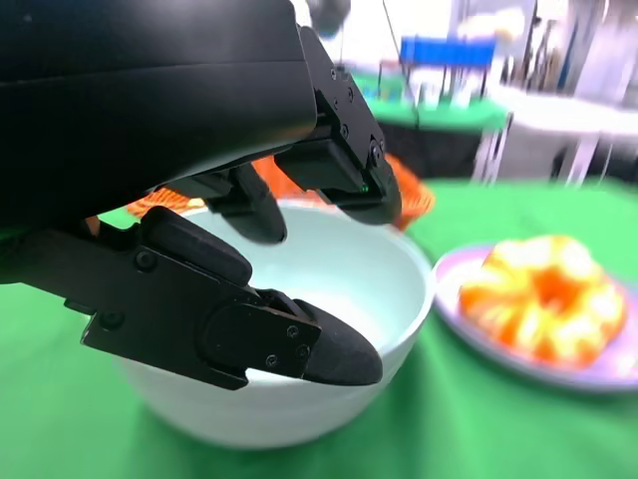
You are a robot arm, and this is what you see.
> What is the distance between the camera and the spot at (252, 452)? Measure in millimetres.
228 millimetres
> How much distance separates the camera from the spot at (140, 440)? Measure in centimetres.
23 centimetres
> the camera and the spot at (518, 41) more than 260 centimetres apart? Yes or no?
no
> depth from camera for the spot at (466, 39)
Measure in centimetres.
102 centimetres
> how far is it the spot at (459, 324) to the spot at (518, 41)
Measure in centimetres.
113 centimetres
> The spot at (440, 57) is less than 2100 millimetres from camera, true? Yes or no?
yes
